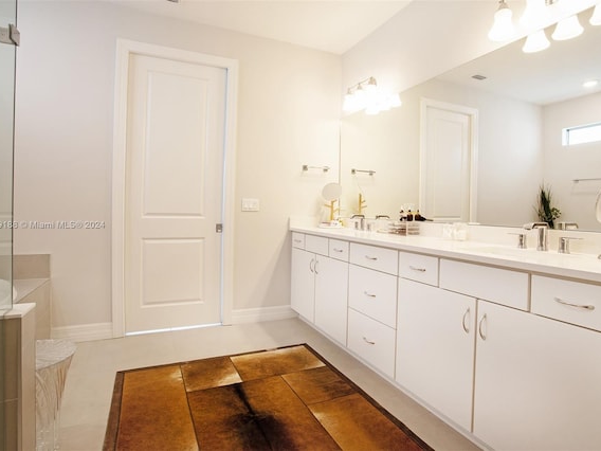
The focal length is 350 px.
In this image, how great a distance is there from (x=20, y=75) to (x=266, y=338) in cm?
266

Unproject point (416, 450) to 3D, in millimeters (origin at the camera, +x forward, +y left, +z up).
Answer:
(1530, -506, -980)

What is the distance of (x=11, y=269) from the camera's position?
1.18 metres

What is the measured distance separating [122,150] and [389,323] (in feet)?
7.78

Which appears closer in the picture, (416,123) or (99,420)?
(99,420)

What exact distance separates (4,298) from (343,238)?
180cm

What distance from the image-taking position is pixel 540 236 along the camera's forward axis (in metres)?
1.72

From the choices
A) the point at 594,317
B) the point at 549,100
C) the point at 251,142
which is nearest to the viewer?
the point at 594,317

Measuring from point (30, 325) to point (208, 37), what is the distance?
273 centimetres

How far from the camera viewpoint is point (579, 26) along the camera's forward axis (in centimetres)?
161

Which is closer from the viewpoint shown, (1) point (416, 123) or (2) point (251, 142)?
(1) point (416, 123)

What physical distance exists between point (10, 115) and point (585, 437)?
84.4 inches

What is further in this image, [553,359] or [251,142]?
[251,142]

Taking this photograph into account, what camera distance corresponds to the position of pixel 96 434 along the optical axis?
65.6 inches

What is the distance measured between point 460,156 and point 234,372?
2.02 metres

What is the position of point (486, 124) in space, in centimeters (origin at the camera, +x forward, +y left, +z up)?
(209, -111, 61)

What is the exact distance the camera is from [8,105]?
118 cm

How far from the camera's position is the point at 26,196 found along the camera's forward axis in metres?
2.61

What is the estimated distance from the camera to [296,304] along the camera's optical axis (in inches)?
129

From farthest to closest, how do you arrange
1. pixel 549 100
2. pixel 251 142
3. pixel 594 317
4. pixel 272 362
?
pixel 251 142, pixel 272 362, pixel 549 100, pixel 594 317

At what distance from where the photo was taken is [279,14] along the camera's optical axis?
113 inches

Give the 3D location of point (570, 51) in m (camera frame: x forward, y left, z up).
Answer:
(1.65, -1.29, 0.83)

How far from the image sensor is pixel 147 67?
9.56ft
